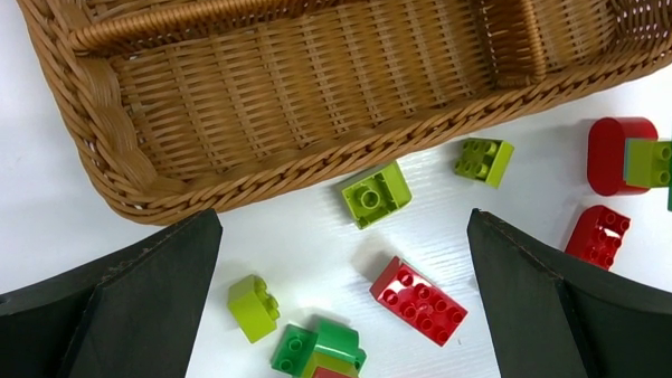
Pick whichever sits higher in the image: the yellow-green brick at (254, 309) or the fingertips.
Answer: The fingertips are higher in the image.
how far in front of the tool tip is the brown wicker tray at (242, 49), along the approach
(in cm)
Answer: 16 cm in the pointing direction.
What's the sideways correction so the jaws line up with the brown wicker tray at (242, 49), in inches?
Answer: Best guess: 3 in to the left.
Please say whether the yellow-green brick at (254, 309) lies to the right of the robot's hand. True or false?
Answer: False
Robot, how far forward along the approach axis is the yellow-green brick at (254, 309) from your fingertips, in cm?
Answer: About 3 cm.
